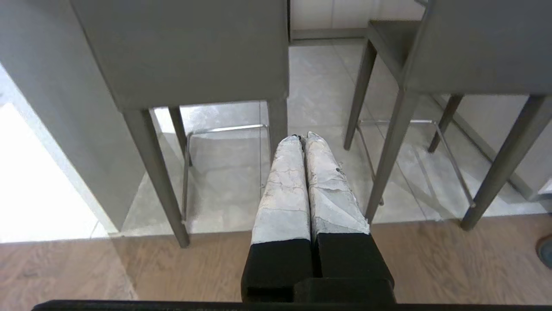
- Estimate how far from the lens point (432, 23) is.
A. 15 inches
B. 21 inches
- B
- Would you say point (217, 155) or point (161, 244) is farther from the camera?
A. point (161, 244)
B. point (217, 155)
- B
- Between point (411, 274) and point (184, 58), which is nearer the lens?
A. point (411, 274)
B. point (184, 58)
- B
